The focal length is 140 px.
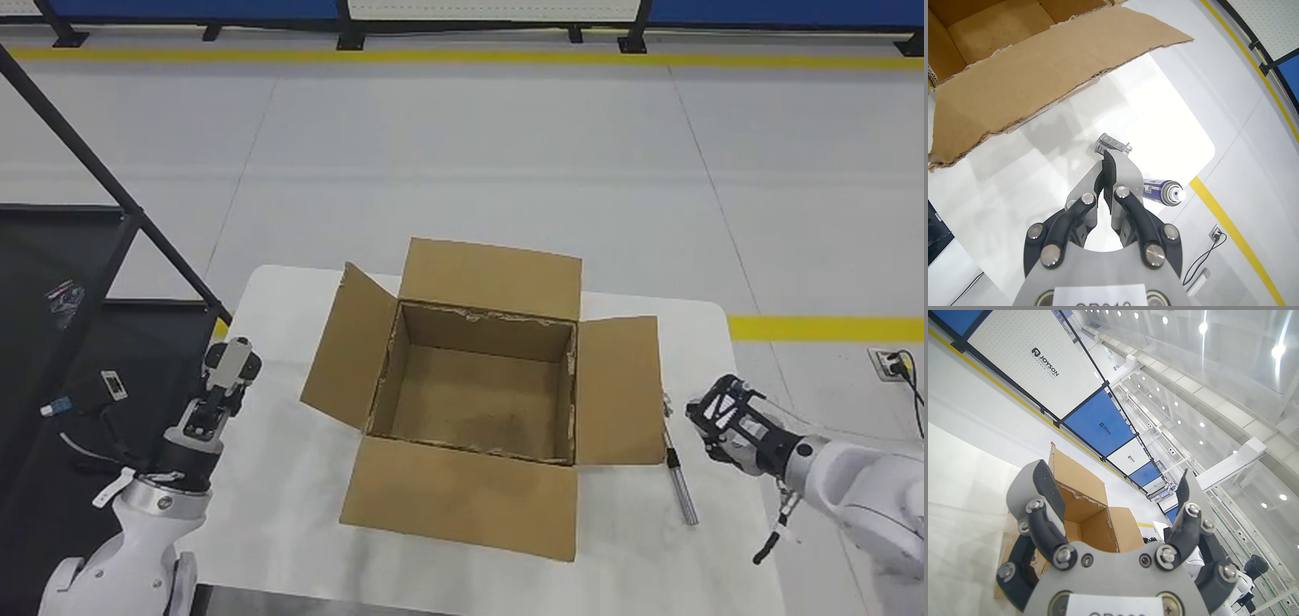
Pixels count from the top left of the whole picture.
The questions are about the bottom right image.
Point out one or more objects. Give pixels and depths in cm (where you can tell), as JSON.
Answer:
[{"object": "open brown cardboard box", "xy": [1096, 526], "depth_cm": 58.3}, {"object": "white table", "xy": [963, 484]}]

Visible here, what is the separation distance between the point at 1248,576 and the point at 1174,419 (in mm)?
9808

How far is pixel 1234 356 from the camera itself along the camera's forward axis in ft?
16.844

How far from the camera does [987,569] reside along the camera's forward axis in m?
0.276

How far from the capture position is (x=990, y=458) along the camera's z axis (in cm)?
43.0

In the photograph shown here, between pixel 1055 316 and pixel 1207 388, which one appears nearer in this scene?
pixel 1055 316

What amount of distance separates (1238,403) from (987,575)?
9302mm

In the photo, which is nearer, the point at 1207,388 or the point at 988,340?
the point at 988,340

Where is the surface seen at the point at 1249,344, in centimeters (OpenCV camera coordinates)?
(486.5, -435.3, 435.6)

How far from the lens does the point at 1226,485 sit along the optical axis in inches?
337.73

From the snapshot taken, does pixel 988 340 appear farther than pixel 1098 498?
Yes

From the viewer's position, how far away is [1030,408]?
2.102 metres

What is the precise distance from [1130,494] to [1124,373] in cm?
828.1

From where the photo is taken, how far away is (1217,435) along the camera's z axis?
795.4 cm

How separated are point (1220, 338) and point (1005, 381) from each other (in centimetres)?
781.0

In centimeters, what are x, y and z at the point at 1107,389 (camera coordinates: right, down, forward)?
(-15.1, -131.8, 242.7)

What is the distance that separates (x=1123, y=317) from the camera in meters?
7.825

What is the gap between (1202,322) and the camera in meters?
5.227
